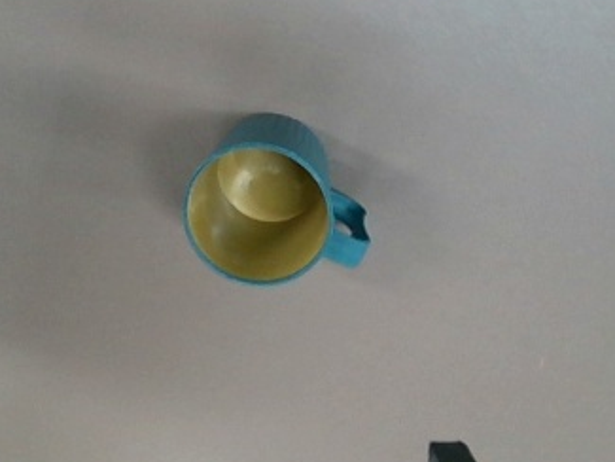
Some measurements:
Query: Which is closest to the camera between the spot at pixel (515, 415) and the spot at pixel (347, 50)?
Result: The spot at pixel (347, 50)
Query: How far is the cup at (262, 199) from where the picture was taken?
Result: 0.476 m
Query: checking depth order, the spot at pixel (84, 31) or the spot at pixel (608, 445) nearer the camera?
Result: The spot at pixel (84, 31)
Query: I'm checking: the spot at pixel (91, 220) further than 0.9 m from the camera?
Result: Nope
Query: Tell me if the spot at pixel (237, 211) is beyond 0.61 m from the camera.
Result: Nope
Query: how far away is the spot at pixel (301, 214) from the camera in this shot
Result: 0.473 m
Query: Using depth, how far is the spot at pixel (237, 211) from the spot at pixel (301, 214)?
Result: 0.042 m
